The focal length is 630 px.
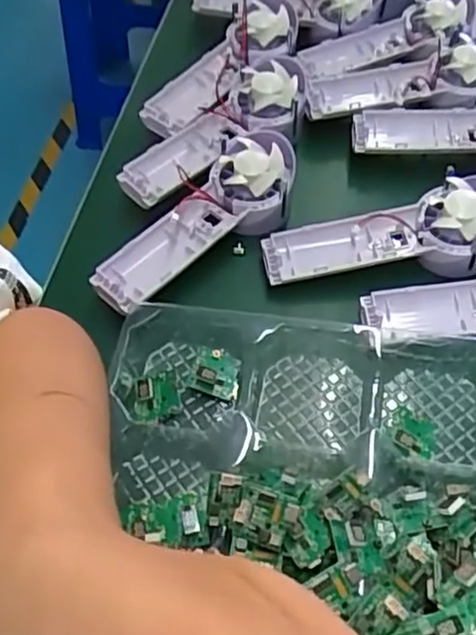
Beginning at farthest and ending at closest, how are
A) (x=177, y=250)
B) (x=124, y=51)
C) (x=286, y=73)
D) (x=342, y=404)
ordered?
(x=124, y=51), (x=286, y=73), (x=177, y=250), (x=342, y=404)

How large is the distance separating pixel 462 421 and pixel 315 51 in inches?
14.17

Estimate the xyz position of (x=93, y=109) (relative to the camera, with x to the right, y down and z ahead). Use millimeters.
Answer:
(-318, -459, 1419)

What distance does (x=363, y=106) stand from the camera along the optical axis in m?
0.53

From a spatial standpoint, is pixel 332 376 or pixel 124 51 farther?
pixel 124 51

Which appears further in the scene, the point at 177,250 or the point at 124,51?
the point at 124,51

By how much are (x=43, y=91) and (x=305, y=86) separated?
3.936ft

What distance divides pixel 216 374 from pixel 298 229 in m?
0.13

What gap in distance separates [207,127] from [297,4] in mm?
185

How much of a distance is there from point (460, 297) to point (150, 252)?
0.733ft

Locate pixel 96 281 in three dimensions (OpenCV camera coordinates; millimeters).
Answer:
(-96, -24, 433)

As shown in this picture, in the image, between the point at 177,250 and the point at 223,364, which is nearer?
the point at 223,364

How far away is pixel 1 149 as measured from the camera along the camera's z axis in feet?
5.61

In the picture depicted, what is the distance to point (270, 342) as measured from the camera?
42.5 centimetres

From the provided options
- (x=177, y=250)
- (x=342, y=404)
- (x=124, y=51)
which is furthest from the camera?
(x=124, y=51)

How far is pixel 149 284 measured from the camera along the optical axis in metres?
0.44

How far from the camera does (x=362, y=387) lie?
407mm

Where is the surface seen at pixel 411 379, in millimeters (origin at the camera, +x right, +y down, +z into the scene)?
(112, 40, 406)

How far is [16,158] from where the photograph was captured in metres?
1.65

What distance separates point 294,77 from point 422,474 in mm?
325

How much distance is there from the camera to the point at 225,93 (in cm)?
53.7

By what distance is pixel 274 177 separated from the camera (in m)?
0.46

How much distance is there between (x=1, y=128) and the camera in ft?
5.58
